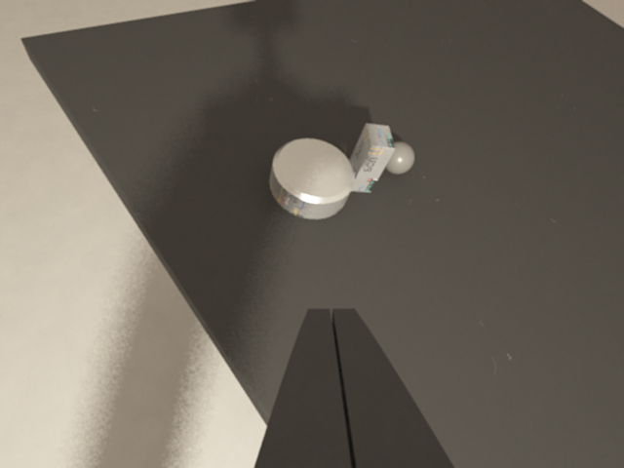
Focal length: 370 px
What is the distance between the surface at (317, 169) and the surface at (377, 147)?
6 cm

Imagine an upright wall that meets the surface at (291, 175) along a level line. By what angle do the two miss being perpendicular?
0°

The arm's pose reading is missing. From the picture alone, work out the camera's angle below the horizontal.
56°

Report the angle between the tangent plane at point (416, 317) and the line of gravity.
90°

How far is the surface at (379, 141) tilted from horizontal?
1°

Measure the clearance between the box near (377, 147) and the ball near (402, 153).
2 cm

